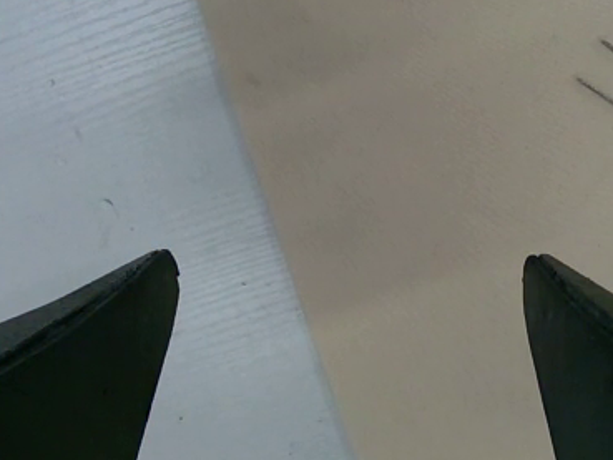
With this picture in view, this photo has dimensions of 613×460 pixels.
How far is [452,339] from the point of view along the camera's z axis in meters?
0.32

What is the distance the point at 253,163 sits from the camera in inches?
11.35

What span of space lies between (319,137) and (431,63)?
5.8 cm

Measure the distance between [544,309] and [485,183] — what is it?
0.18m

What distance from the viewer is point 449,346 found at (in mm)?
322

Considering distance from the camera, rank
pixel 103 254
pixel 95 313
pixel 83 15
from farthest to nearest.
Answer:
pixel 103 254 → pixel 83 15 → pixel 95 313

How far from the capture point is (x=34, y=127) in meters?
0.28

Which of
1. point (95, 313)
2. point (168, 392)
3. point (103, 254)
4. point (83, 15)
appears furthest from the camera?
point (168, 392)

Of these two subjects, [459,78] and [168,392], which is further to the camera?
[168,392]

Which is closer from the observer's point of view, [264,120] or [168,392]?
[264,120]

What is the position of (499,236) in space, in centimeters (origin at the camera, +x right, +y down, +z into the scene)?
(9.2, 0.3, 30.6)

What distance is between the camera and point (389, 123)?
286mm

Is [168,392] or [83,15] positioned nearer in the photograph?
[83,15]

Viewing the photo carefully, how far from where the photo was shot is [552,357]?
12.4 centimetres

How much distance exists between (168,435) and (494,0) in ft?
0.83

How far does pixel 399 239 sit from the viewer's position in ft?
0.99

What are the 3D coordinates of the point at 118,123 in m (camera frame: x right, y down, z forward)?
(-0.078, -0.045, 0.280)

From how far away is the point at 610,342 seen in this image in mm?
92

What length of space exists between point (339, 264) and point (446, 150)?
0.236 feet

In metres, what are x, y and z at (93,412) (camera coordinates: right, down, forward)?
(-0.034, 0.030, 0.112)

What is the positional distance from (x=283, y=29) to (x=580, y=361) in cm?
20.4

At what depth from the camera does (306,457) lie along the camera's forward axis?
0.34 meters

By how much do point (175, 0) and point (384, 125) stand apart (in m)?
0.10
